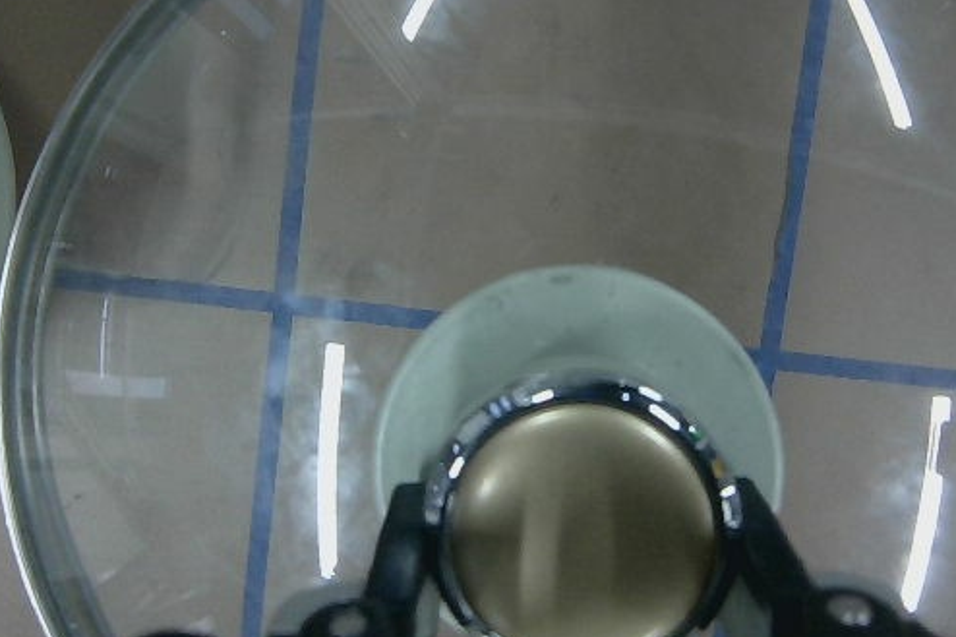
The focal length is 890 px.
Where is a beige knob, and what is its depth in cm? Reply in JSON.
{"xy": [579, 517], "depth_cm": 13.9}
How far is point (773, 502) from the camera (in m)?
0.171
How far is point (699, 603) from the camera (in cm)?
13.6
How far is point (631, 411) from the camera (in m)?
0.140
